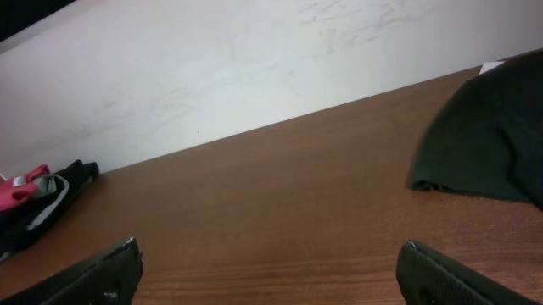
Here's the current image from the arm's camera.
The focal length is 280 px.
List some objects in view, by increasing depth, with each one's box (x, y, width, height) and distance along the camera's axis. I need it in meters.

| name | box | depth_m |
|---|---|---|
| black cloth | [409, 52, 134, 156] | 0.342 |
| black cloth | [0, 160, 99, 103] | 0.551 |
| pink cloth | [0, 164, 50, 47] | 0.576 |

